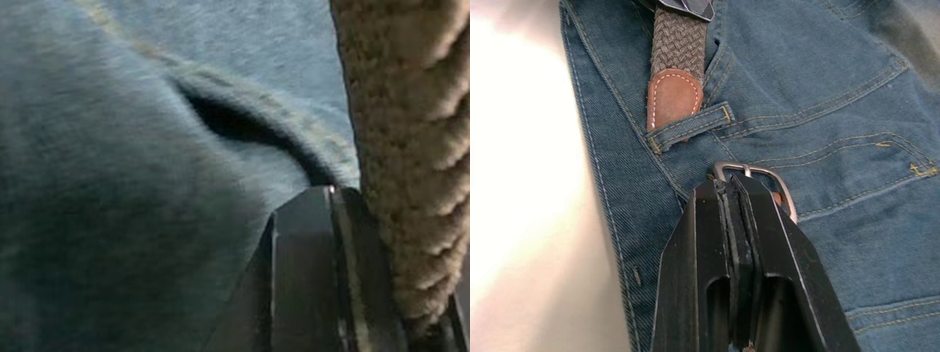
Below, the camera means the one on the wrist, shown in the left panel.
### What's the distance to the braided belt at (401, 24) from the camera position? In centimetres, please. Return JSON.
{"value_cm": 5.5}

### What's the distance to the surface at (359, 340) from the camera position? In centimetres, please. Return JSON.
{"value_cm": 6.3}

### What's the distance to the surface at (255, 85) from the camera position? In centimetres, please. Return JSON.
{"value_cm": 13.1}

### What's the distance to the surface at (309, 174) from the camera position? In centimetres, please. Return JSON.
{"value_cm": 13.2}

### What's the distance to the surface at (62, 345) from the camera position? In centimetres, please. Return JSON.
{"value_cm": 9.5}

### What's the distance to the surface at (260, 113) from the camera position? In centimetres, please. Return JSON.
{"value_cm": 12.5}

